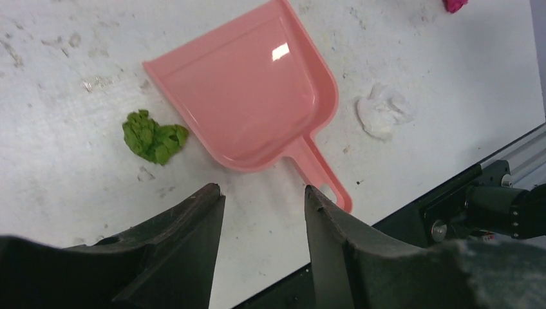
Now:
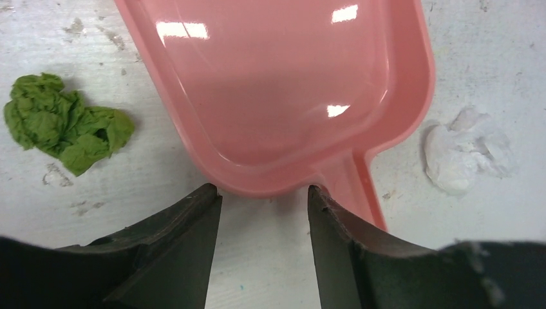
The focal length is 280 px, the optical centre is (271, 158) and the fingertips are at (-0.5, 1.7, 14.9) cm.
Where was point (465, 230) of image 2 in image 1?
[403, 164]
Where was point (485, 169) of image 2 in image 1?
[399, 119]
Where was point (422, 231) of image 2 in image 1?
[375, 170]
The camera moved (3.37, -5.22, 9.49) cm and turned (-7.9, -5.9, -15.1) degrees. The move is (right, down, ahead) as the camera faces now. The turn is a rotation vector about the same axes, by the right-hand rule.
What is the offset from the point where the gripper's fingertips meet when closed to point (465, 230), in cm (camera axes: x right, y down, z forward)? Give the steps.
Same point in image 1: (403, 164)
Lens distortion: small
Corrected for the turn = (403, 164) rotated by (7.9, 5.9, 15.1) degrees = (438, 165)
Parallax in y = 165 − 230 = -65 px
Pixels from centre = 165 − 158 = 7 px
Depth = (focal length × move down − pixels from centre × move ahead) / parallax = (280 × (-5.22) − 7 × 9.49) / (-65) = (-1461.6 − 66.43) / (-65) = -1528.03 / (-65) = 23.5 cm
Right of the camera ≈ 16.5 cm
Down from the camera ≈ 6.2 cm
From the fingertips = (right, down, depth) − fingertips = (16.5, 6.2, 23.5) − (-0.5, 1.7, 14.9) = (17.0, 4.5, 8.6) cm
Between the fingers? no
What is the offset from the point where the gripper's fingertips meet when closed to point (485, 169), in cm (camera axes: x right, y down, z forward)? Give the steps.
Same point in image 1: (399, 119)
Lens distortion: small
Corrected for the turn = (399, 119) rotated by (7.9, 5.9, 15.1) degrees = (450, 118)
Parallax in y = 118 − 169 = -51 px
Pixels from centre = 118 − 158 = -40 px
Depth = (focal length × move down − pixels from centre × move ahead) / parallax = (280 × (-5.22) − (-40) × 9.49) / (-51) = (-1461.6 − (-379.6)) / (-51) = -1082 / (-51) = 21.2 cm
Right of the camera ≈ 16.5 cm
Down from the camera ≈ 0.9 cm
From the fingertips = (right, down, depth) − fingertips = (16.5, 0.9, 21.2) − (-0.5, 1.7, 14.9) = (17.0, -0.8, 6.3) cm
Between the fingers? no
